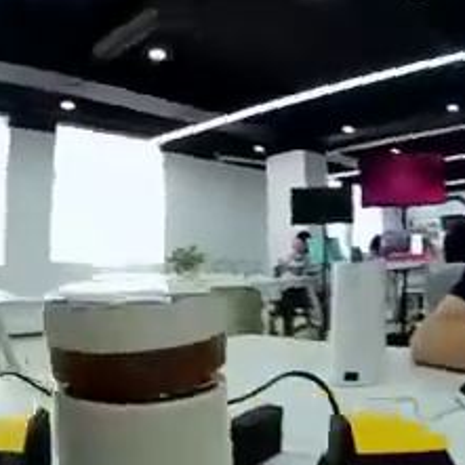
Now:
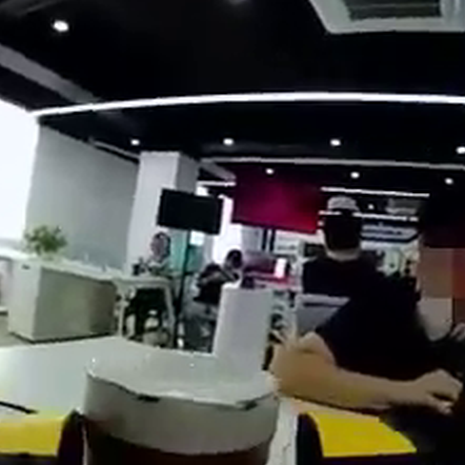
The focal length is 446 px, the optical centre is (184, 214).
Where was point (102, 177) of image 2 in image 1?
[236, 190]
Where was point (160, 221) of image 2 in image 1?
[294, 221]
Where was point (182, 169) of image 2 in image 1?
[309, 166]
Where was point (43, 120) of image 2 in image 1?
[165, 147]
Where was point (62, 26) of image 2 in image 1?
[159, 54]
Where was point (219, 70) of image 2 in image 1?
[321, 61]
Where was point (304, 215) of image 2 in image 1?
[431, 188]
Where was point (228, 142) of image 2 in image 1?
[347, 130]
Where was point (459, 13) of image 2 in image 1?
out of view
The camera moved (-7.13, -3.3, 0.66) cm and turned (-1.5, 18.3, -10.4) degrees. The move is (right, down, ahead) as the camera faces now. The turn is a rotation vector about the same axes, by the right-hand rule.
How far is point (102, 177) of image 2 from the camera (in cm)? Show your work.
In image 1: (236, 190)
Lens distortion: small
With the camera's turn undone = (236, 190) rotated by (1.5, -18.3, 10.4) degrees = (97, 175)
Shift in x = 97 - 102 = -5 px, too small to triangulate
Depth by eye ~ 662.0 cm
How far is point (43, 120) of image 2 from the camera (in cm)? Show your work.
In image 1: (165, 147)
Lens distortion: too large to triangulate
Depth by eye ~ 601.1 cm
